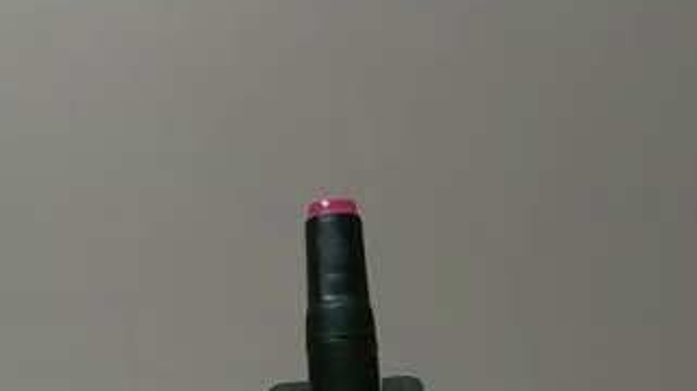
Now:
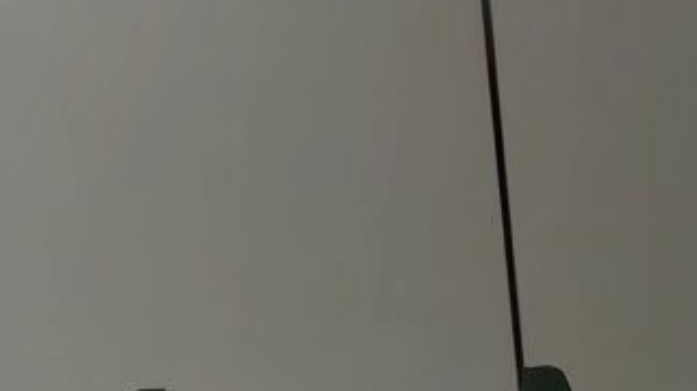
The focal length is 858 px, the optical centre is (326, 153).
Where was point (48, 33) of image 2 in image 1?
[328, 27]
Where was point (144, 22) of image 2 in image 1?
[428, 19]
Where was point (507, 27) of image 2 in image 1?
out of view
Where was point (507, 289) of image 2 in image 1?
out of view
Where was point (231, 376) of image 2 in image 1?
out of view
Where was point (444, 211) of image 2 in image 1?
out of view
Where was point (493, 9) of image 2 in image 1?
out of view
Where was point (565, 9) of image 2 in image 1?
out of view
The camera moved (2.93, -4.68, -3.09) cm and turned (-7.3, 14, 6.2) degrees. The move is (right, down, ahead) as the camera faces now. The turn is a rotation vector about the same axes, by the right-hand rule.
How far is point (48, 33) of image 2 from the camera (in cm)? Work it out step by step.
Match in image 1: (328, 27)
Lens distortion: small
With the camera's turn undone = (328, 27) rotated by (7.3, -14, -6.2) degrees = (90, -81)
Disparity in y = -81 - 33 = -114 px
Pixels from centre = -81 - 153 = -234 px
Depth = (focal length * move down - pixels from centre * move ahead) / disparity = (858 * (-4.68) - (-234) * (-3.09)) / (-114) = (-4015.44 - 723.06) / (-114) = -4738.5 / (-114) = 41.6 cm
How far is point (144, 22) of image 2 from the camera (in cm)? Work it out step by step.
Match in image 1: (428, 19)
Lens distortion: small
With the camera's turn undone = (428, 19) rotated by (7.3, -14, -6.2) degrees = (196, -96)
Disparity in y = -96 - 22 = -118 px
Pixels from centre = -96 - 153 = -249 px
Depth = (focal length * move down - pixels from centre * move ahead) / disparity = (858 * (-4.68) - (-249) * (-3.09)) / (-118) = (-4015.44 - 769.41) / (-118) = -4784.85 / (-118) = 40.5 cm
